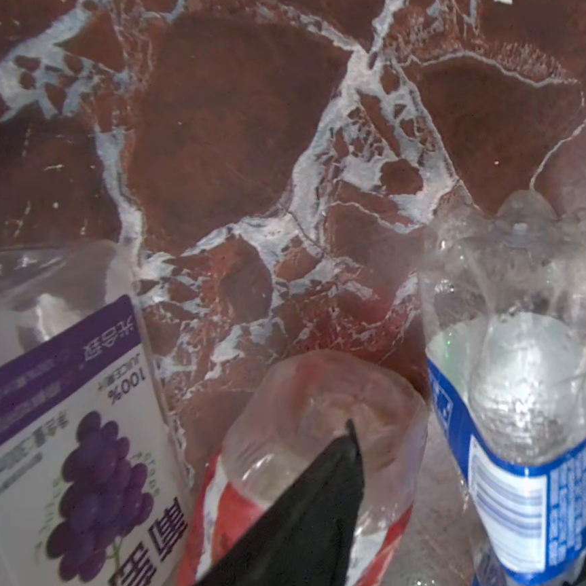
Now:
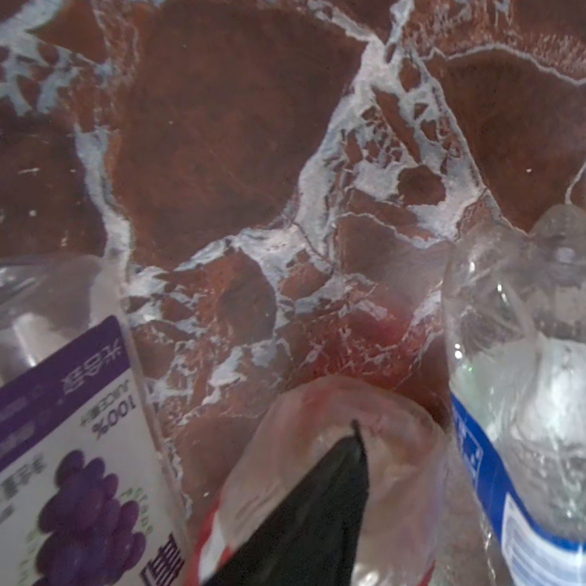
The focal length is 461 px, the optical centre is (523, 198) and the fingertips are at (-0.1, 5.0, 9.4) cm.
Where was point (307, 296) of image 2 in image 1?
[300, 278]
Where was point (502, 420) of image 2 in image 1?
[468, 374]
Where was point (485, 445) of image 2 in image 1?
[455, 398]
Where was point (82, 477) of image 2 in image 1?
[99, 436]
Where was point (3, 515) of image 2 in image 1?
[33, 460]
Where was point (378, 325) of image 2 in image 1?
[364, 304]
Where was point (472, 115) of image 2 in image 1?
[445, 114]
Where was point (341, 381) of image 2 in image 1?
[331, 354]
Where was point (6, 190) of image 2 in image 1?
[33, 184]
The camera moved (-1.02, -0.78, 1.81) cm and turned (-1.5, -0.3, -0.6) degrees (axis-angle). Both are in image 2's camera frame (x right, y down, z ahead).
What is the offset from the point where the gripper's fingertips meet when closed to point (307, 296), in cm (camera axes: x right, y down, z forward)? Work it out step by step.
Match in image 1: (300, 278)
Lens distortion: small
Without the rotation = (300, 278) rotated by (1.5, 0.3, 0.6) degrees = (303, 263)
Shift in y = 263 − 296 = -33 px
Pixels from centre = 263 − 198 = 65 px
Depth = (focal length × move down − pixels from centre × move ahead) / shift = (461 × (-0.78) − 65 × 1.81) / (-33) = (-359.58 − 117.65) / (-33) = -477.23 / (-33) = 14.5 cm
Right of the camera ≈ -6.8 cm
Down from the camera ≈ 2.9 cm
From the fingertips = (right, down, depth) − fingertips = (-6.8, 2.9, 14.5) − (-0.1, 5.0, 9.4) = (-6.7, -2.1, 5.1) cm
Would the fingertips close on that exact spot? no
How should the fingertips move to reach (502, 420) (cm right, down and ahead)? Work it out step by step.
Match in image 1: (468, 374)
Lens distortion: small
Without the rotation = (468, 374) rotated by (1.5, 0.3, 0.6) degrees = (469, 360)
Shift in y = 360 − 420 = -60 px
Pixels from centre = 360 − 198 = 162 px
Depth = (focal length × move down − pixels from centre × move ahead) / shift = (461 × (-0.78) − 162 × 1.81) / (-60) = (-359.58 − 293.22) / (-60) = -652.8 / (-60) = 10.9 cm
Right of the camera ≈ -0.5 cm
Down from the camera ≈ 4.9 cm
From the fingertips = (right, down, depth) − fingertips = (-0.5, 4.9, 10.9) − (-0.1, 5.0, 9.4) = (-0.4, -0.1, 1.5) cm
Would the fingertips close on that exact spot? maybe
